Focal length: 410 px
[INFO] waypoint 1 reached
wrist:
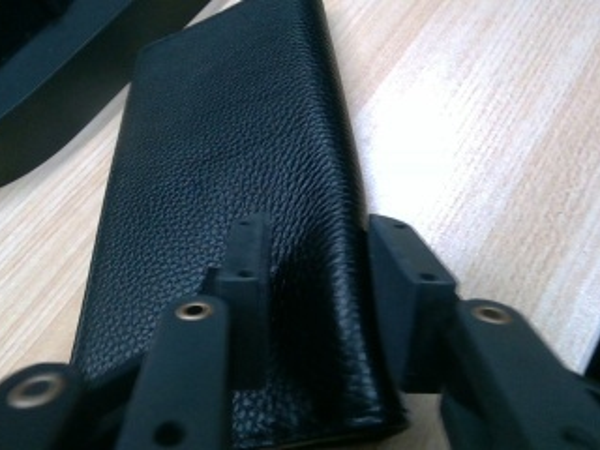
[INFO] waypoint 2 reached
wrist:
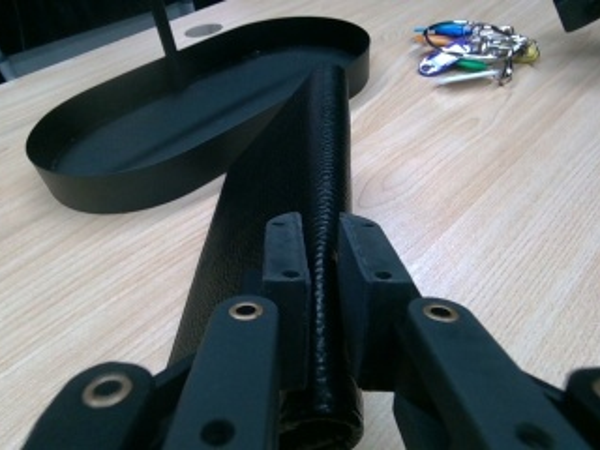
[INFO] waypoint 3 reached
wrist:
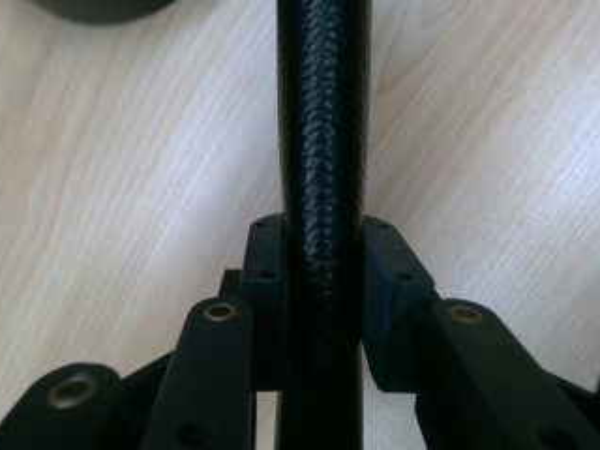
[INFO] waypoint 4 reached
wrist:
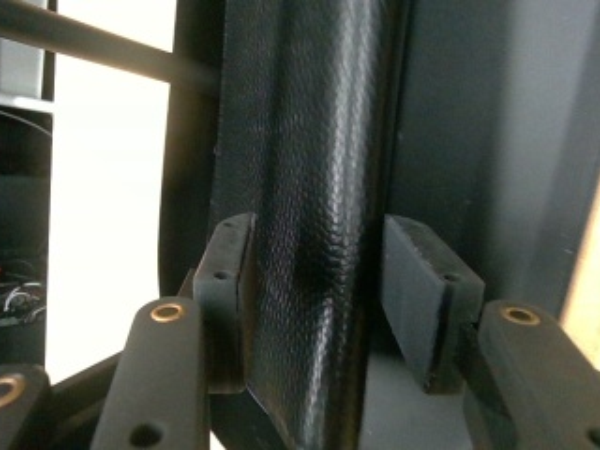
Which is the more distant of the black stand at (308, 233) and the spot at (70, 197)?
the spot at (70, 197)
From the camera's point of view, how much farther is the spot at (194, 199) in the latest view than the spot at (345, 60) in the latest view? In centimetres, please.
approx. 7.4 centimetres
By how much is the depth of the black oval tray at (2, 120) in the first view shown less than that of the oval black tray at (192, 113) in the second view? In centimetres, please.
15.7 centimetres
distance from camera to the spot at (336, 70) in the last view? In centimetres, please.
approx. 11.1 centimetres
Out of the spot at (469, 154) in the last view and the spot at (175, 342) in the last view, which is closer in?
the spot at (175, 342) in the last view
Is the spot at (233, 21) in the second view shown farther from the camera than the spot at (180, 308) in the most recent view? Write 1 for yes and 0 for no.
1
